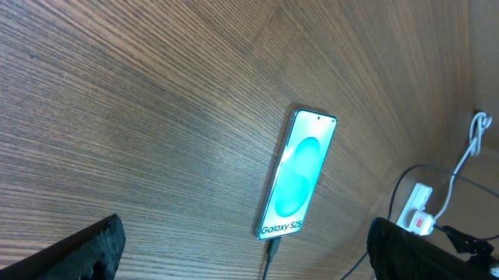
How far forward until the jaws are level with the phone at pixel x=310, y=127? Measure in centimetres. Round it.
about 17 cm
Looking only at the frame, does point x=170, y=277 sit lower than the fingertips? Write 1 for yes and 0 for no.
1
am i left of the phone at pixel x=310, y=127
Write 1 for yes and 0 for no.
1
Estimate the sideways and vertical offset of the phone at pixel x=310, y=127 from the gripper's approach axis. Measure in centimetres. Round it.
right: 6 cm, down: 3 cm
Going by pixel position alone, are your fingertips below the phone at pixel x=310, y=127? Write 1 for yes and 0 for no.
1
